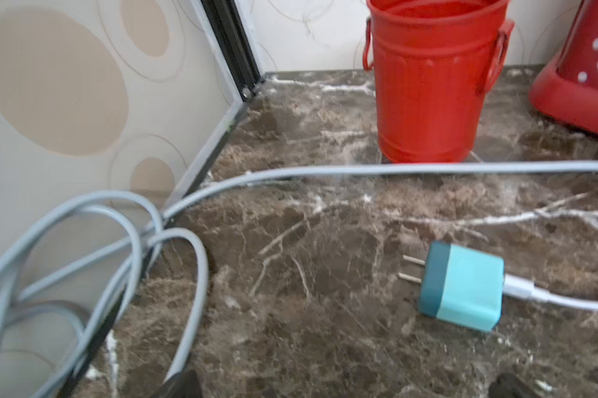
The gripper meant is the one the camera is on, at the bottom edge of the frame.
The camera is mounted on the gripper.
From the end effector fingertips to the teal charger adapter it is 5 in.
